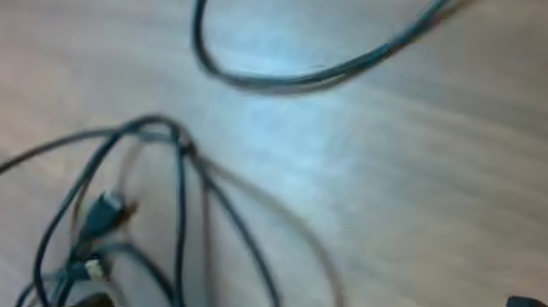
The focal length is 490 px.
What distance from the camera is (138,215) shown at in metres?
0.365

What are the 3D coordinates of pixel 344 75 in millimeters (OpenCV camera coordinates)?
(43, -48, 290)

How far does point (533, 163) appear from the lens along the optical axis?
0.223 metres

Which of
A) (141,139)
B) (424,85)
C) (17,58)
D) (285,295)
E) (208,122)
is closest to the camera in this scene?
(424,85)

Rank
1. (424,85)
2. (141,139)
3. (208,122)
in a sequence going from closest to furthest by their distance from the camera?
(424,85), (208,122), (141,139)

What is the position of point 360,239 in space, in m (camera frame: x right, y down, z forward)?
(0.048, 0.047, 0.266)

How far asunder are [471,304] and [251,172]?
0.501ft

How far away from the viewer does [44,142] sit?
446 millimetres

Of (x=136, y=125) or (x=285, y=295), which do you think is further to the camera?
(x=136, y=125)

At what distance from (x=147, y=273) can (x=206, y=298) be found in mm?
56

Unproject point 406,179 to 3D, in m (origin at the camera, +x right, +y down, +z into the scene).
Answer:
(0.072, 0.014, 0.257)

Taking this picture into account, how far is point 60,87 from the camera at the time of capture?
1.476 feet

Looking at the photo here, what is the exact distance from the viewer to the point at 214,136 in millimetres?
339

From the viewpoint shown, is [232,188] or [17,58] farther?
[17,58]

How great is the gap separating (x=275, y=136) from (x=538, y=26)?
163 millimetres

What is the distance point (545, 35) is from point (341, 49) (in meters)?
0.115

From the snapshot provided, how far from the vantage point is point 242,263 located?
306 mm

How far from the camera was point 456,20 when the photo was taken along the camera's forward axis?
25.7cm

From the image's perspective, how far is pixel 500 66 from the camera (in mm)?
240

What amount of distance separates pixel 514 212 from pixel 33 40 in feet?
1.511

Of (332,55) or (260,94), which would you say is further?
(260,94)

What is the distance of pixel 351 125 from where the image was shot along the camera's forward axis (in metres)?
0.282

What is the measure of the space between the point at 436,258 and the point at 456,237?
15mm
